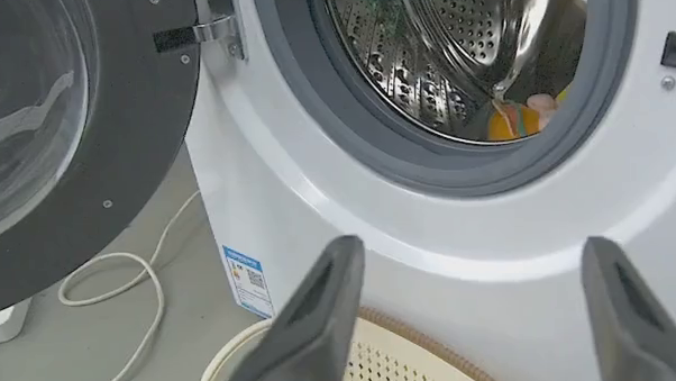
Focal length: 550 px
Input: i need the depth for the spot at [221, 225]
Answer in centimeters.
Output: 73.7 centimeters
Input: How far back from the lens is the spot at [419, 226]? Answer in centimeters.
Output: 53.5 centimeters
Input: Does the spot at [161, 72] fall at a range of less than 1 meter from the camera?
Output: yes
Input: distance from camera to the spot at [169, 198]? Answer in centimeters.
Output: 117.5 centimeters
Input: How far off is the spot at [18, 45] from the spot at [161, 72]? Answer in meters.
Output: 0.141 meters
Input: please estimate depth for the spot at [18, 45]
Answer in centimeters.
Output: 41.0 centimeters
